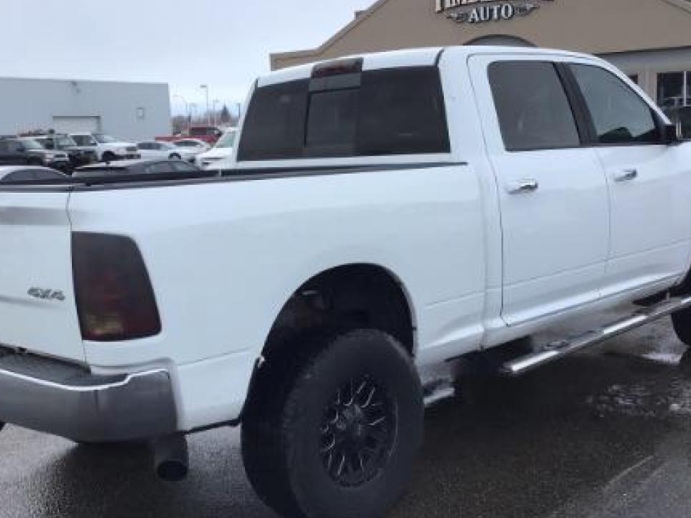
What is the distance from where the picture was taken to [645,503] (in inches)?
166

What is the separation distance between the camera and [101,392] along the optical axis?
10.4 ft

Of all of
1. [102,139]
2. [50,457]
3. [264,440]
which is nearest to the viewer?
[264,440]

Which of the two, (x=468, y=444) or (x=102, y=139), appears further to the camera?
(x=102, y=139)

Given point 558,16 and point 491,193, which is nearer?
point 491,193

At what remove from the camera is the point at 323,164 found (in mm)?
5181

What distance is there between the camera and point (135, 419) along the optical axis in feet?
10.5

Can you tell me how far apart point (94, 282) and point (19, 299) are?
0.47 metres

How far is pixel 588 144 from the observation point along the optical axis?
212 inches

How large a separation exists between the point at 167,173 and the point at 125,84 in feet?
190

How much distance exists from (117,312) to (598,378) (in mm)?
4102

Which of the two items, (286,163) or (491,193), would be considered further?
(286,163)

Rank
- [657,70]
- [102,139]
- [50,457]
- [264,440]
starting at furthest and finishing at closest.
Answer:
1. [102,139]
2. [657,70]
3. [50,457]
4. [264,440]

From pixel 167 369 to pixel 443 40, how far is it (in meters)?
30.9

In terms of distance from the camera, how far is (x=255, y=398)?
373 centimetres

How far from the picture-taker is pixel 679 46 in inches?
1184

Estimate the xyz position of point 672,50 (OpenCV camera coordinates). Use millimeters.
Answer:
(10414, -6621, 30577)

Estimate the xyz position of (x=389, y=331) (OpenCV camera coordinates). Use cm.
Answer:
(20, 34, 434)

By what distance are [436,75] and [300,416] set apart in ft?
6.59

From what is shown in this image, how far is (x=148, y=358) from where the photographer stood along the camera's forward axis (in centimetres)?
322

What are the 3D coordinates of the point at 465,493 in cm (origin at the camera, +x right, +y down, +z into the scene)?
(57, 112, 444)

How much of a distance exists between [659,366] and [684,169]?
1.40 meters

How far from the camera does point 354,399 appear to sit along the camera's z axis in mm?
3952
